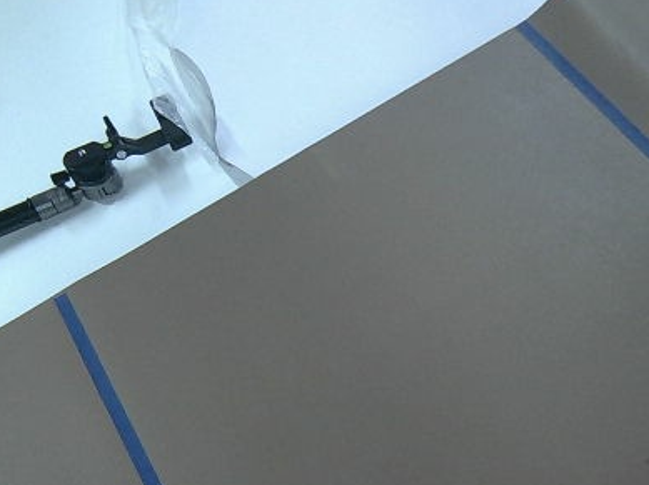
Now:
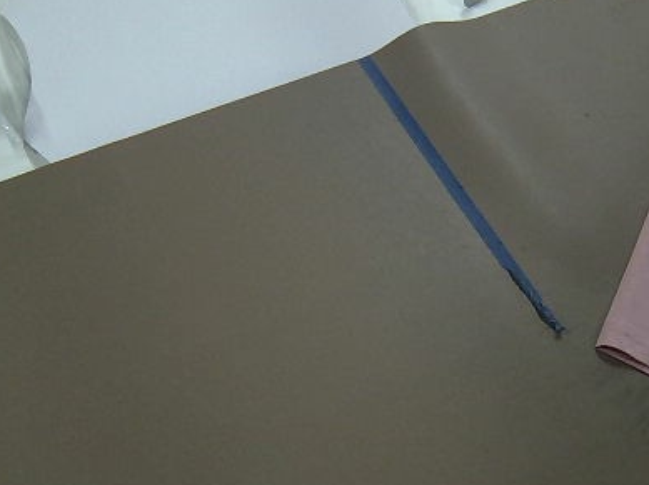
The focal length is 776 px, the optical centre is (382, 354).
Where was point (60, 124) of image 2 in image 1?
[248, 137]
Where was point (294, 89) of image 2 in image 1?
[462, 66]
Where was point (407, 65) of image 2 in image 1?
[564, 23]
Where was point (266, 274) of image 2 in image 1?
[470, 239]
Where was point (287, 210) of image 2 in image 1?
[478, 179]
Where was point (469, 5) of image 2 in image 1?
out of view
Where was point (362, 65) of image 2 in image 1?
[521, 31]
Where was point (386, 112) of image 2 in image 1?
[551, 71]
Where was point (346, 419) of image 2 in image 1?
[568, 358]
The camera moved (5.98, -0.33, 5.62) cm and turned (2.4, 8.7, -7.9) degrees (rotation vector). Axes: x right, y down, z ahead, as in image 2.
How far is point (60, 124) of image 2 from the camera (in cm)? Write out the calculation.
In image 1: (248, 137)
Lens distortion: small
Corrected for the turn = (248, 137) rotated by (-2.4, -8.7, 7.9) degrees = (155, 140)
Parallax in x = 155 - 60 = 95 px
Pixels from centre = 155 - 382 = -227 px
Depth = (focal length * move right - pixels from centre * move ahead) / parallax = (776 * 5.98 - (-227) * 5.62) / 95 = (4640.48 - (-1275.74)) / 95 = 5916.22 / 95 = 62.3 cm
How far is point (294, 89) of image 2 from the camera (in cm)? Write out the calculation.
In image 1: (462, 66)
Lens distortion: small
Corrected for the turn = (462, 66) rotated by (-2.4, -8.7, 7.9) degrees = (380, 110)
Parallax in x = 380 - 294 = 86 px
Pixels from centre = 380 - 382 = -2 px
Depth = (focal length * move right - pixels from centre * move ahead) / parallax = (776 * 5.98 - (-2) * 5.62) / 86 = (4640.48 - (-11.24)) / 86 = 4651.72 / 86 = 54.1 cm
